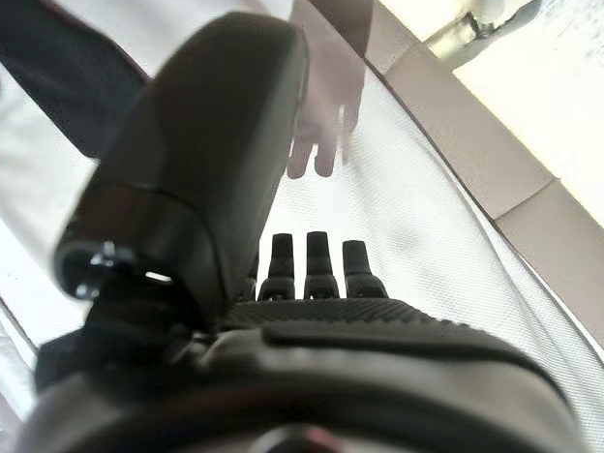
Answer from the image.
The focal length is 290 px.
Measured from the camera, the surface at (538, 89) is 44.7cm away.
Measured from the camera, the surface at (415, 198) is 31.9cm away.
The camera depth at the surface at (543, 147) is 45.5cm.
Depth-wise, of the surface at (438, 287) and the surface at (573, 154), the nearer is the surface at (438, 287).
The surface at (14, 148) has a depth from the camera of 40.0cm.
The surface at (405, 72) lies at a distance from the surface at (14, 148) of about 57.0cm.
